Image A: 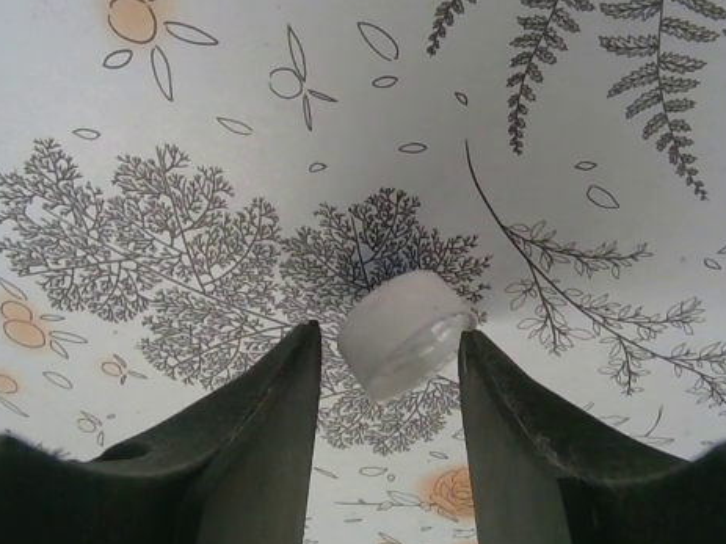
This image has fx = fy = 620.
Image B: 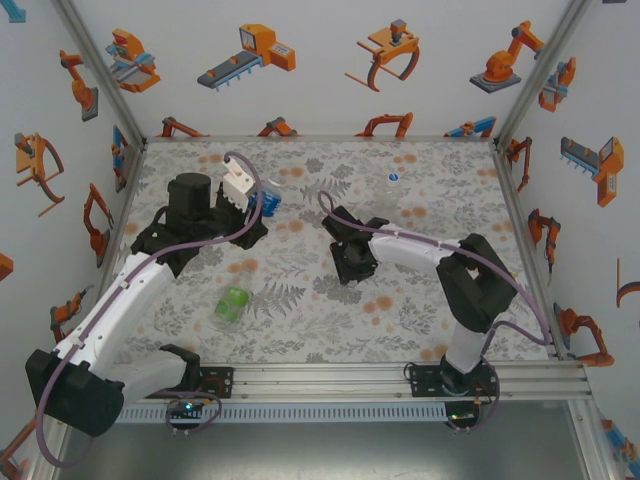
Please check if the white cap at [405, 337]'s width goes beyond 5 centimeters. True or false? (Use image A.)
False.
